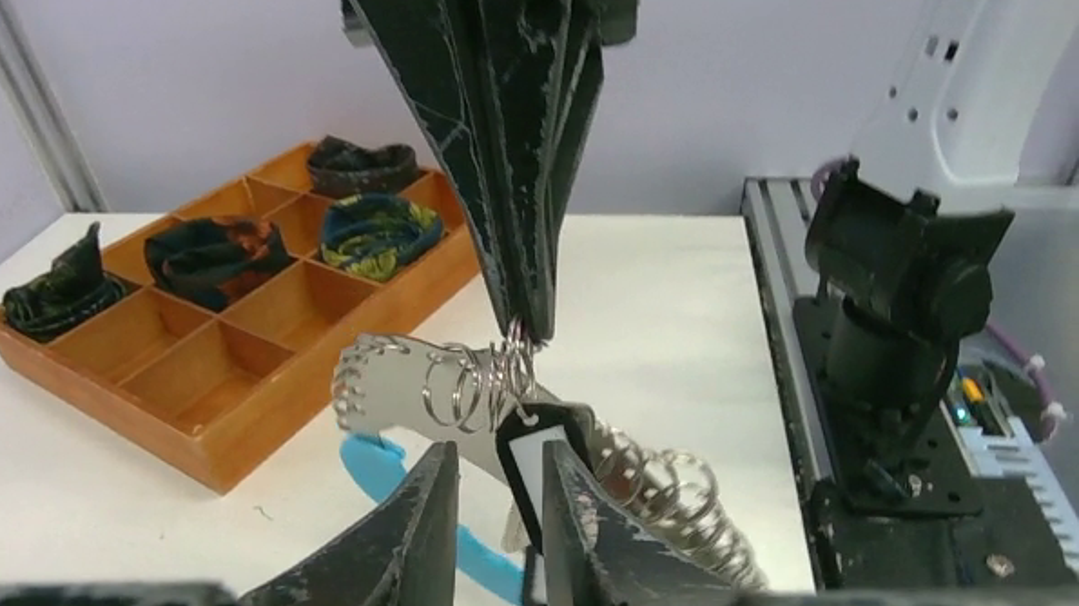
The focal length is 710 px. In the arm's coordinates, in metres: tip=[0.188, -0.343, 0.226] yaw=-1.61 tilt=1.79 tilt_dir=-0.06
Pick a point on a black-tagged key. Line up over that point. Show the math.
Black-tagged key: at (521, 438)
Where the gripper would land: below the image
Error right in the image ≈ 0.004 m
Error up in the image ≈ 0.021 m
Image right, in the arm's axes = (cos(yaw), sin(yaw)) = (cos(-1.61), sin(-1.61)) = (-0.039, -0.999)
Image up, in the arm's axes = (-sin(yaw), cos(yaw)) = (0.999, -0.039)
Move = error right * image right + error up * image up = 0.004 * (-0.039, -0.999) + 0.021 * (0.999, -0.039) = (0.021, -0.005) m
Target = tip + move = (0.188, -0.343) + (0.021, -0.005) = (0.209, -0.348) m
Distance to move = sqrt(0.021^2 + (-0.005)^2) = 0.022 m
Lined up already (within 0.02 m)? 0.022 >= 0.02, so no
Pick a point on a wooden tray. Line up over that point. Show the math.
Wooden tray: at (205, 387)
Where the gripper would land: below the image
Error right in the image ≈ -0.233 m
Error up in the image ≈ 0.277 m
Image right, in the arm's axes = (cos(yaw), sin(yaw)) = (cos(-1.61), sin(-1.61)) = (-0.039, -0.999)
Image up, in the arm's axes = (-sin(yaw), cos(yaw)) = (0.999, -0.039)
Move = error right * image right + error up * image up = -0.233 * (-0.039, -0.999) + 0.277 * (0.999, -0.039) = (0.286, 0.222) m
Target = tip + move = (0.188, -0.343) + (0.286, 0.222) = (0.474, -0.121) m
Distance to move = sqrt(0.286^2 + 0.222^2) = 0.362 m
Lined up already (within 0.02 m)? 0.362 >= 0.02, so no
